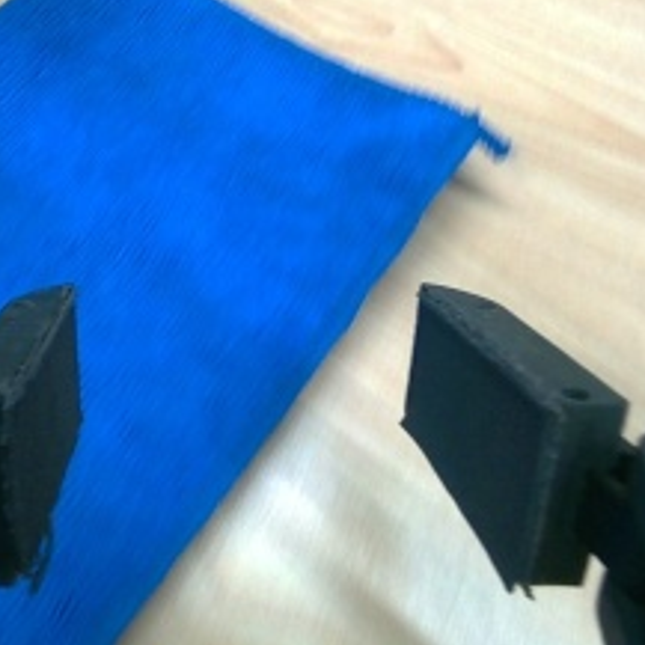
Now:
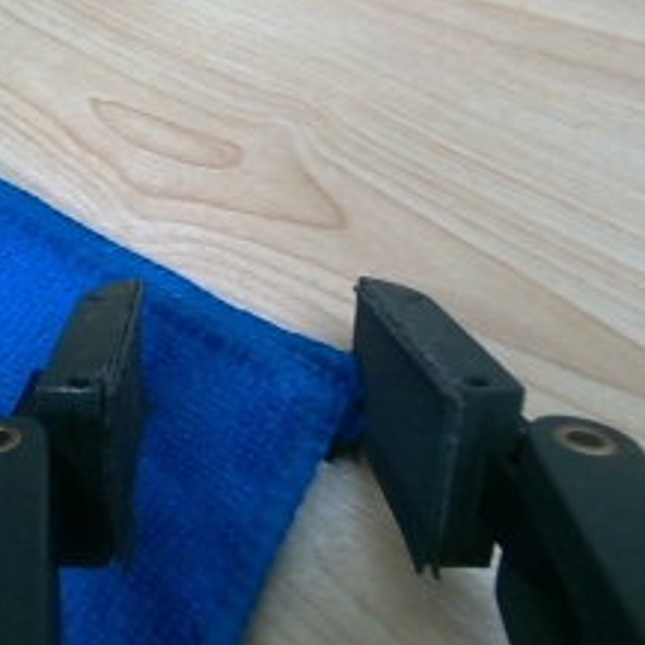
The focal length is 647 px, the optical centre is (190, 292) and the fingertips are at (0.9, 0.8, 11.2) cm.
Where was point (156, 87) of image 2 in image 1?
out of view
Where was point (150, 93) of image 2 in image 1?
out of view
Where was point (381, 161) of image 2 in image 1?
[487, 38]
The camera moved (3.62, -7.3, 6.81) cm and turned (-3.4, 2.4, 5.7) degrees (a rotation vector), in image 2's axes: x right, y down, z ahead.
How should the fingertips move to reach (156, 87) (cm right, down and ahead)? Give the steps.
In image 1: out of view, so can't triangulate
Depth ≈ 14.3 cm
Right of the camera = (x - centre x) · depth / focal length = (156 - 190) · 14.3 / 647 = -0.8 cm
Down from the camera = (y - centre y) · depth / focal length = (87 - 292) · 14.3 / 647 = -4.5 cm
From the fingertips = (right, down, depth) - fingertips = (-0.8, -4.5, 14.3) - (0.9, 0.8, 11.2) = (-1.7, -5.3, 3.1) cm
Is that point where the fingertips would close? no
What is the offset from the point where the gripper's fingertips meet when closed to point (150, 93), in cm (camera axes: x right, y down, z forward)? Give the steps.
In image 1: out of view, so can't triangulate
Depth ≈ 14.2 cm
Right of the camera = (x - centre x) · depth / focal length = (150 - 190) · 14.2 / 647 = -0.9 cm
Down from the camera = (y - centre y) · depth / focal length = (93 - 292) · 14.2 / 647 = -4.4 cm
From the fingertips = (right, down, depth) - fingertips = (-0.9, -4.4, 14.2) - (0.9, 0.8, 11.2) = (-1.8, -5.2, 3.0) cm
Is that point where the fingertips would close? no
